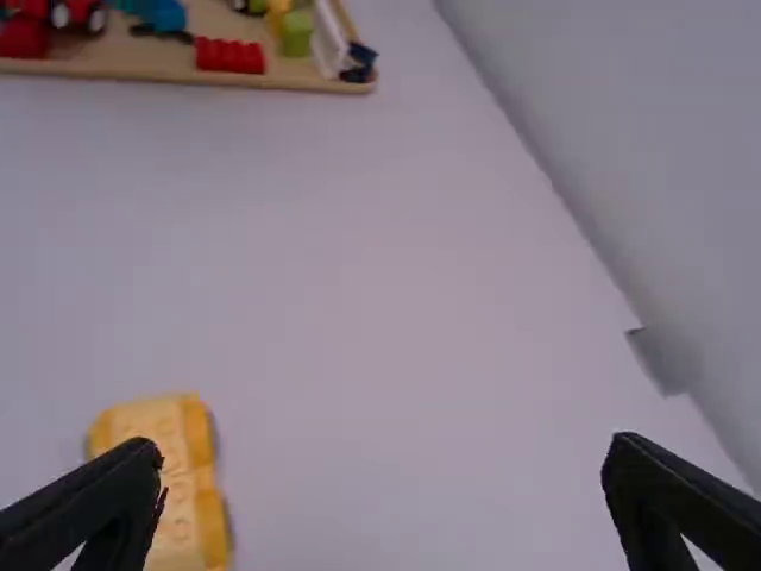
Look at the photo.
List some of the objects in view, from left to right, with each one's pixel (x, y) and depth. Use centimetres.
- wooden tray: [117, 55], 42.2 cm
- yellow sponge: [193, 532], 20.8 cm
- red toy brick: [212, 55], 43.2 cm
- green toy block: [297, 25], 48.8 cm
- dark blue toy: [365, 57], 49.4 cm

